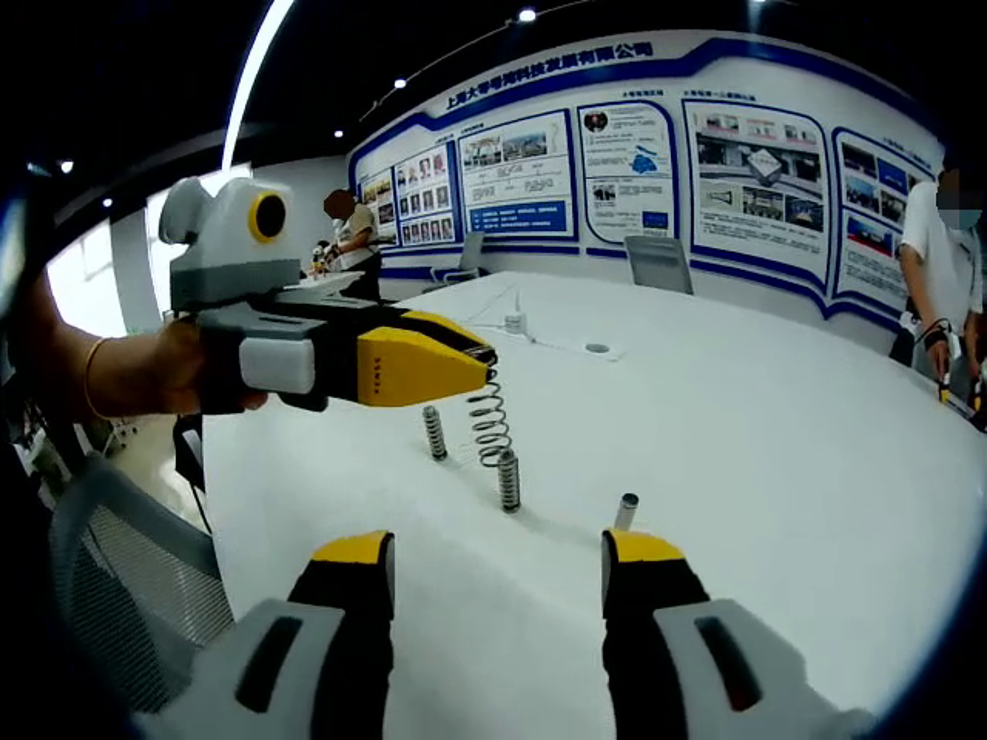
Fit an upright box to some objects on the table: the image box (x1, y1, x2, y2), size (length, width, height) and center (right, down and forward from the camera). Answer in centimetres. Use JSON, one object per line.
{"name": "small metal cylinder", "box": [498, 449, 521, 513], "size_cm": [1.5, 0.9, 5.6], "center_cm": [1.2, 8.9, 24.0]}

